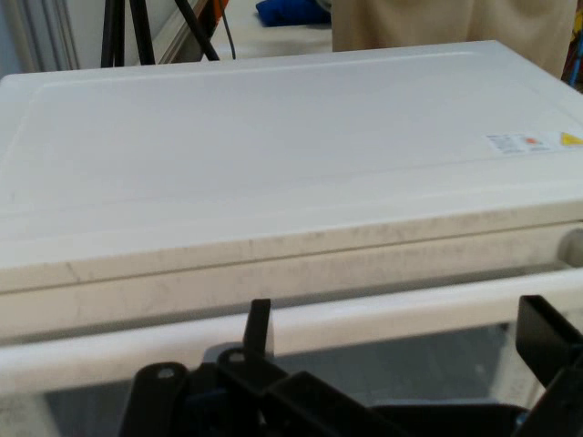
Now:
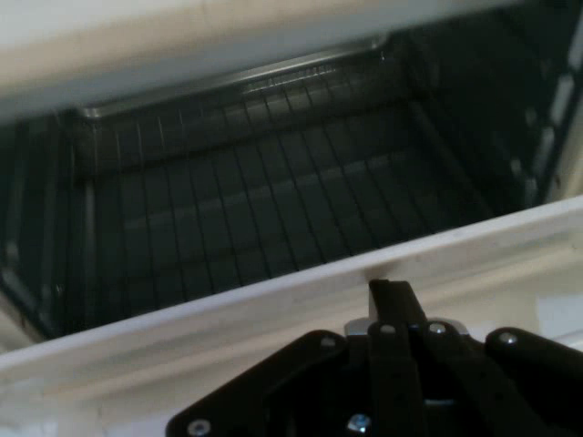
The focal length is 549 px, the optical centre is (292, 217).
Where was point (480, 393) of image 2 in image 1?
on the gripper
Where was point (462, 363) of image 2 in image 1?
on the gripper
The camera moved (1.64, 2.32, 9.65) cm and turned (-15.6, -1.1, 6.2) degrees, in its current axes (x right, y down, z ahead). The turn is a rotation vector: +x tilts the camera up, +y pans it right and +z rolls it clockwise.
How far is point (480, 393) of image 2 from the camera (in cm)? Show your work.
Match in image 1: it moves with the camera, so can't triangulate
Depth: about 10.6 cm
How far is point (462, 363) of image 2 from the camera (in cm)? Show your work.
Match in image 1: it moves with the camera, so can't triangulate
Depth: about 11.6 cm
